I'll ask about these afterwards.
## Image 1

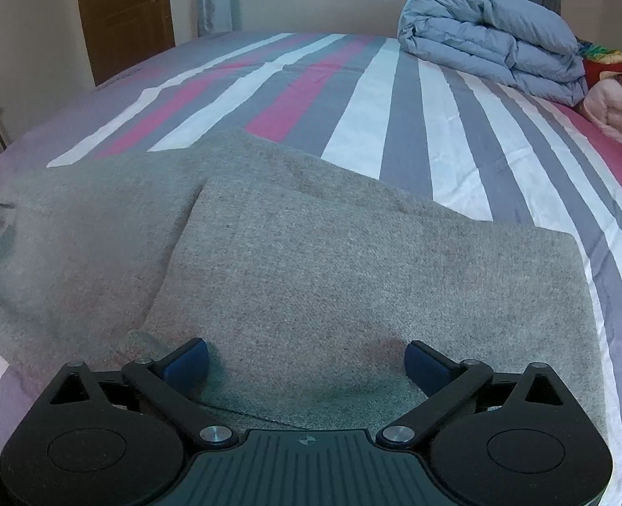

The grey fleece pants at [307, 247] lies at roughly 7.7 inches from the camera.
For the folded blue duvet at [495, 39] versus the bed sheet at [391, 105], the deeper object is the folded blue duvet.
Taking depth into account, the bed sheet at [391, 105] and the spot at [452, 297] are 12.6 inches apart.
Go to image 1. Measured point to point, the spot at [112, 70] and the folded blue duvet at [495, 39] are 97.7 inches apart.
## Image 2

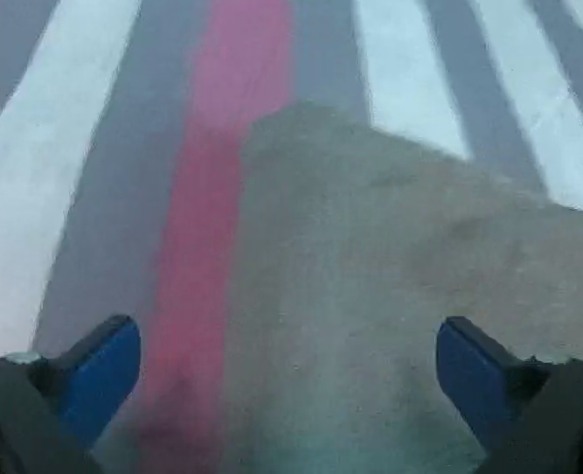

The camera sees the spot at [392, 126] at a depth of 14.9 inches.
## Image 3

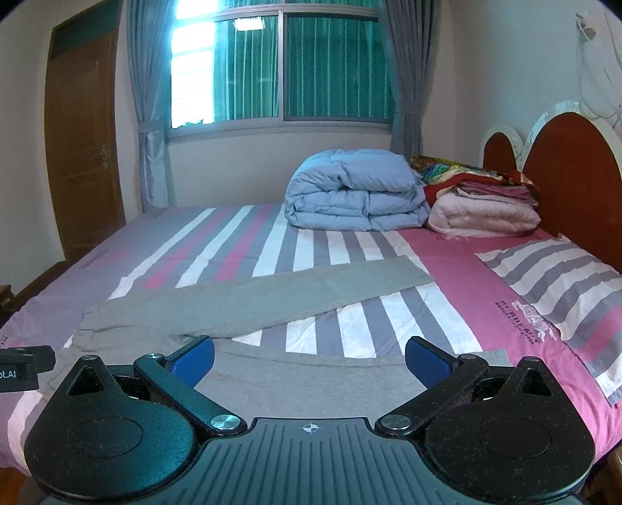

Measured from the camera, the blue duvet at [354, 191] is 43.1 inches away.
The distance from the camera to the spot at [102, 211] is 75.8 inches.
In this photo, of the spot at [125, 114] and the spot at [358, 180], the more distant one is the spot at [125, 114].
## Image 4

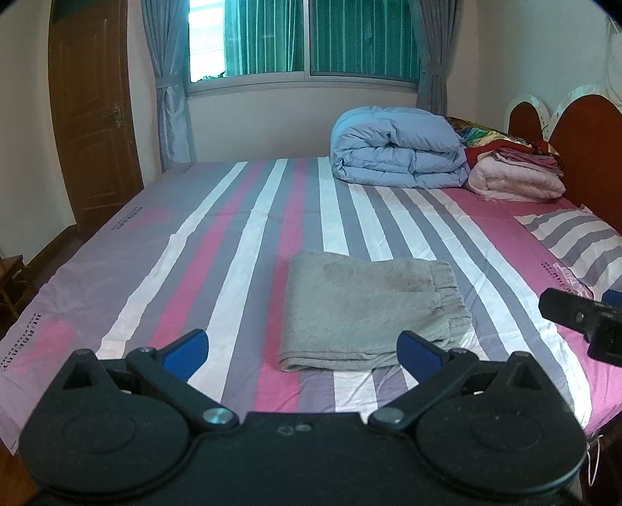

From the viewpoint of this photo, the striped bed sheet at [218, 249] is 27.5 inches away.
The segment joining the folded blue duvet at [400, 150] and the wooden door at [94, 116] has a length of 87.7 inches.
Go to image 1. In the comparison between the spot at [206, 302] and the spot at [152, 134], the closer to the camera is the spot at [206, 302].
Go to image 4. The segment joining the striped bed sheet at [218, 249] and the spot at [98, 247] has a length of 16.9 inches.
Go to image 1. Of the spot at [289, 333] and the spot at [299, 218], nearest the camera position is the spot at [289, 333].
